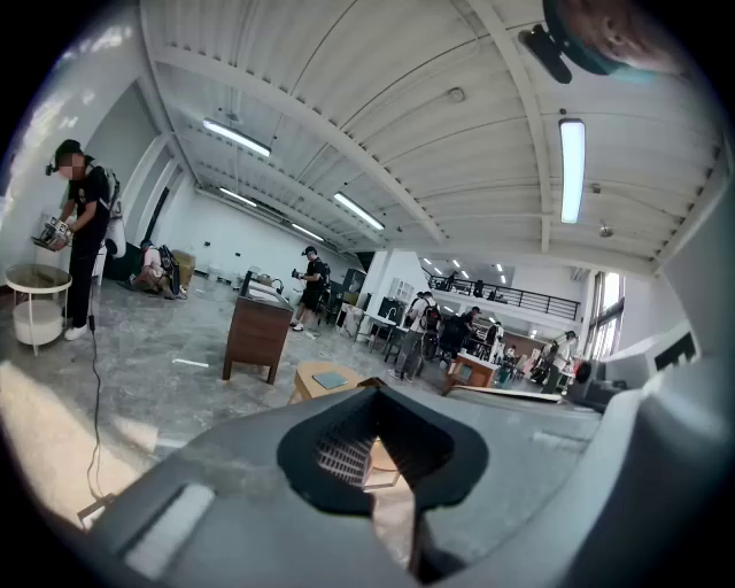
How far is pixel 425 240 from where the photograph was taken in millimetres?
3816

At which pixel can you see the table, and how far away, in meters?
[325, 378], 1.063 meters

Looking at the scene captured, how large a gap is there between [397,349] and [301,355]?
210.6 cm

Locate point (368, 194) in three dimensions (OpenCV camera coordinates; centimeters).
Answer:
(-10.9, -192.3, 289.0)

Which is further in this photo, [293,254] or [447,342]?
[293,254]

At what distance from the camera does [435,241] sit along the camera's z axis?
3.563m

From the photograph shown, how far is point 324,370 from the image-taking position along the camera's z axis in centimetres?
119.8

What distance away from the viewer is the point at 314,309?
330.5cm

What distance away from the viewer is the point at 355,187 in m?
2.794

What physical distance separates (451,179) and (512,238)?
1488 millimetres

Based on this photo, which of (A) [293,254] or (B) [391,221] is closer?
(B) [391,221]

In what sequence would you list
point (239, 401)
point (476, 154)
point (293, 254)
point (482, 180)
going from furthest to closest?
point (293, 254) > point (482, 180) > point (476, 154) > point (239, 401)

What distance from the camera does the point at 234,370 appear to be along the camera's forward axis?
1286mm

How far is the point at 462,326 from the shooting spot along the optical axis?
11.799ft

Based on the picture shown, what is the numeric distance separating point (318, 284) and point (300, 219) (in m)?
2.668

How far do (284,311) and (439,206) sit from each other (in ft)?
8.720

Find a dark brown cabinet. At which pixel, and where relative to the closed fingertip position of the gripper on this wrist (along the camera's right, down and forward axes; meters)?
(254,333), offset (-0.964, 0.221, 1.103)

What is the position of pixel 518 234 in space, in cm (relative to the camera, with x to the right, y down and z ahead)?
(229.5, -103.0, 219.3)

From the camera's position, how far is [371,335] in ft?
13.658
